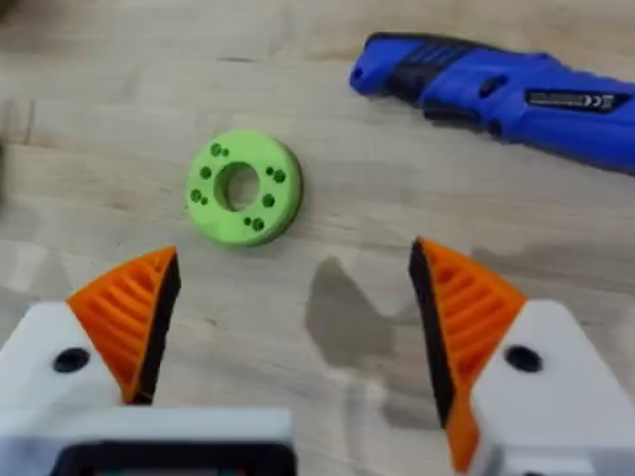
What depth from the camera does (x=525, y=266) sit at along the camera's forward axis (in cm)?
31.3

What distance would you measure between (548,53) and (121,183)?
0.34m

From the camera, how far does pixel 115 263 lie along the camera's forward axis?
403mm

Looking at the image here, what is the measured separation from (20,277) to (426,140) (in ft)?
1.24

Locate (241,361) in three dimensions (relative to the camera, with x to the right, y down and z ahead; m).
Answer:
(-0.058, 0.093, 0.363)

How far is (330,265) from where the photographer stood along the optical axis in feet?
1.14

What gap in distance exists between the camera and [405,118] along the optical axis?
343 mm

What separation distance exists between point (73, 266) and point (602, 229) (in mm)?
404

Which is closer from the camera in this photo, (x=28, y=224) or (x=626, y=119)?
(x=626, y=119)

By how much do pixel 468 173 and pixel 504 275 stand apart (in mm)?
70

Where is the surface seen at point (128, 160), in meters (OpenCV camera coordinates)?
(-0.164, -0.067, 0.409)

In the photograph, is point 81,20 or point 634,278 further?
point 81,20

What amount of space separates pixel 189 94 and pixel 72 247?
6.80 inches

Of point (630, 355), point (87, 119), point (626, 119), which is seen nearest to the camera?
point (626, 119)

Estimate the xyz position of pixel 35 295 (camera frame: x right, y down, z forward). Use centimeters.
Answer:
(-25.9, 5.3, 42.7)

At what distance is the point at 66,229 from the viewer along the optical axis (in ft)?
1.39

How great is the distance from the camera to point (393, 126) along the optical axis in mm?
345

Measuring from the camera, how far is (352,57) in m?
0.36

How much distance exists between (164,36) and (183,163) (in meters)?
0.12

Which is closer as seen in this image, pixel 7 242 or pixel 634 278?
pixel 634 278

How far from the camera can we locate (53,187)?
16.98 inches

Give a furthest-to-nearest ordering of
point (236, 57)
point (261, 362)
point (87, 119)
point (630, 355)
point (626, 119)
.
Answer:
point (87, 119) > point (236, 57) > point (261, 362) > point (630, 355) > point (626, 119)

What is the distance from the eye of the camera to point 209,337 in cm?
37.2
